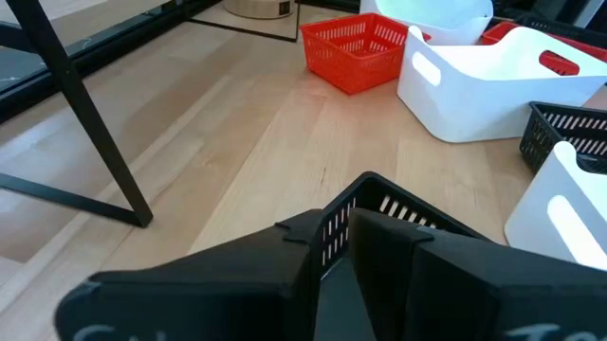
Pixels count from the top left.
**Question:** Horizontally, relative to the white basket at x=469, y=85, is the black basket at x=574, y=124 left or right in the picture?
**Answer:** Right.

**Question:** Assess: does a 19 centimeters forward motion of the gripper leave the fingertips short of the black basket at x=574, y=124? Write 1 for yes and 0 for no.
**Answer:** 1

